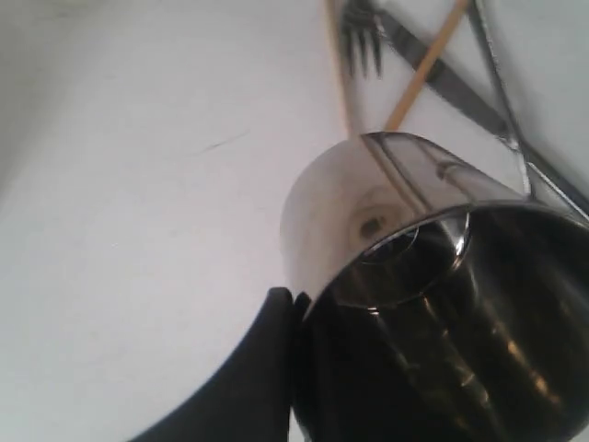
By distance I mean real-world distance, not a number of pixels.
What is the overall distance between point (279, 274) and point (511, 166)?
165mm

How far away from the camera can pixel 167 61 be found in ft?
0.918

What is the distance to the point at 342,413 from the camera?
0.065m

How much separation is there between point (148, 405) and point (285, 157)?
0.191 m

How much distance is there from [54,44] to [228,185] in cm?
13.4

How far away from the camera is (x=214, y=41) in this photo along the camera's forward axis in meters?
0.279

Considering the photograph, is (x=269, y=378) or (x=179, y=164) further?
(x=179, y=164)

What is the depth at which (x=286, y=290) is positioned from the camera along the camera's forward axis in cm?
11.5

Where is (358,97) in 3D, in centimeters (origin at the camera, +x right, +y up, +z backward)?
(4.1, 6.5, -28.5)

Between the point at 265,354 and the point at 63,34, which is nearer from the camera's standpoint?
the point at 265,354

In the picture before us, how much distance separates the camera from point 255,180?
29.1cm

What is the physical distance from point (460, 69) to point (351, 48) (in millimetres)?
70

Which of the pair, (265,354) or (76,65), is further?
(76,65)

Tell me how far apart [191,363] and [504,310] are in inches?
8.83

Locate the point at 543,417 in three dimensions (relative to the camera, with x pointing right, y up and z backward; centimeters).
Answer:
(6.6, -5.7, -12.1)

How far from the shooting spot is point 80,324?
301 mm

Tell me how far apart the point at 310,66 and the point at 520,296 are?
19.3cm

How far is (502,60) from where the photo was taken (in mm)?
283

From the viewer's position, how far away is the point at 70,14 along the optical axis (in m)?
0.274

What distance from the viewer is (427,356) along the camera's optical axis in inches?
5.75

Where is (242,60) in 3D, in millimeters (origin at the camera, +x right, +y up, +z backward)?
(-31, 87, -281)
